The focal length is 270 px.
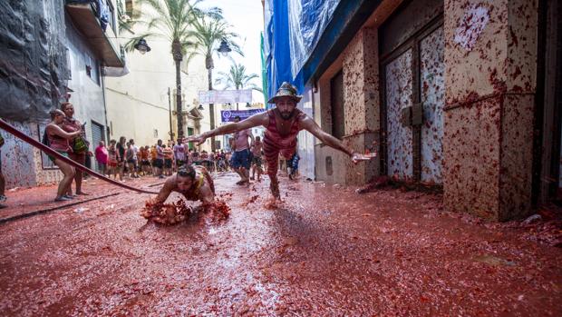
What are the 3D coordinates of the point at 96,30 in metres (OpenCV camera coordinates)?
(-8.50, -5.89, 12.55)

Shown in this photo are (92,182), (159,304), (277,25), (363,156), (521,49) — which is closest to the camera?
(159,304)

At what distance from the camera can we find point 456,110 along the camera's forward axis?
271 cm

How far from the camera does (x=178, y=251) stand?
7.25ft

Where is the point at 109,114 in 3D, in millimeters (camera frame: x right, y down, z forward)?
(-10495, -2658, 16656)

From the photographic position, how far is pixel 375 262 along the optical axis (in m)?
1.83

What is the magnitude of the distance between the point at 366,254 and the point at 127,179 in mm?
11879

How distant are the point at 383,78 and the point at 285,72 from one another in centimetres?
418

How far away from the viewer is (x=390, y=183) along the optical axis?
4.91 m

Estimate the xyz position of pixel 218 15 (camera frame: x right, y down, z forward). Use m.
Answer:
(-4.07, -9.32, 17.86)

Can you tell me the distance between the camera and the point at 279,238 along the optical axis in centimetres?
242

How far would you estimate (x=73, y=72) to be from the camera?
36.6ft

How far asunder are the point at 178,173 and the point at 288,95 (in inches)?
65.6

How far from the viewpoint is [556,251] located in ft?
5.95

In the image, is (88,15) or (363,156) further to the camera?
(88,15)

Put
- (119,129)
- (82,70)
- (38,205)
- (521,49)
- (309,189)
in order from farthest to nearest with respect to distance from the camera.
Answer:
(119,129) > (82,70) > (309,189) > (38,205) > (521,49)

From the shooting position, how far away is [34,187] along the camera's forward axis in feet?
26.4

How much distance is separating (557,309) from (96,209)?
515cm

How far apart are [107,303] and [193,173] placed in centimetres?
192

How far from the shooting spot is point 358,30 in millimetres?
5117

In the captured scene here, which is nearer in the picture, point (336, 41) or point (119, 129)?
point (336, 41)

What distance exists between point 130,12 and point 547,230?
2505 centimetres

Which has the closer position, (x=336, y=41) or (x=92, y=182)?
(x=336, y=41)
